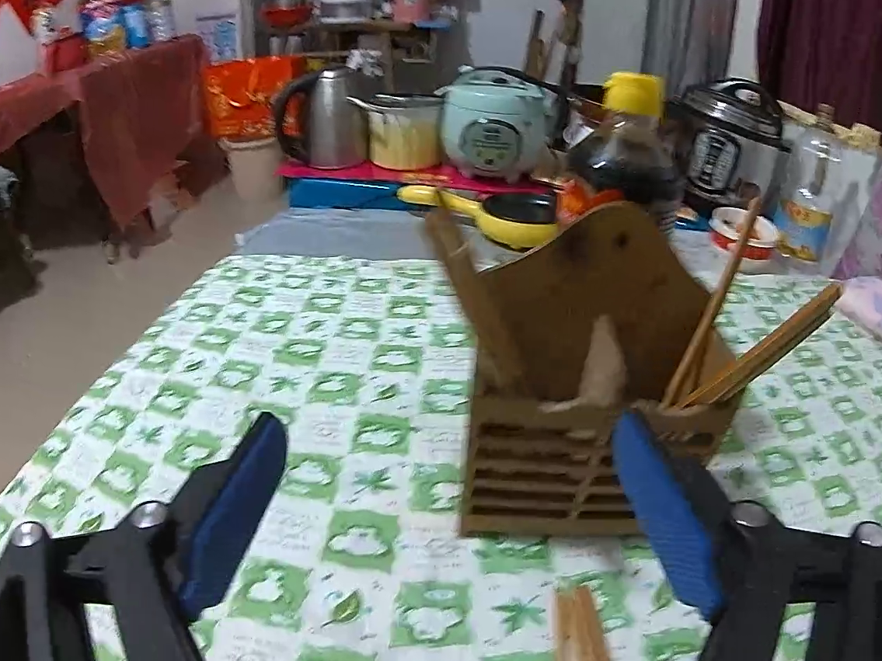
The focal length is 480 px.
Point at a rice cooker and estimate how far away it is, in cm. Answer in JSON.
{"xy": [499, 113], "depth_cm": 85.9}
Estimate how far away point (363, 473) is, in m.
0.311
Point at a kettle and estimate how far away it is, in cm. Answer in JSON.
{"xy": [331, 138], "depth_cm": 95.9}
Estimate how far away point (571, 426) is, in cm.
22.4
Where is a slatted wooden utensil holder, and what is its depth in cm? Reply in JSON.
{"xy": [538, 467], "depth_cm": 24.0}
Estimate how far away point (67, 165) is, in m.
1.636
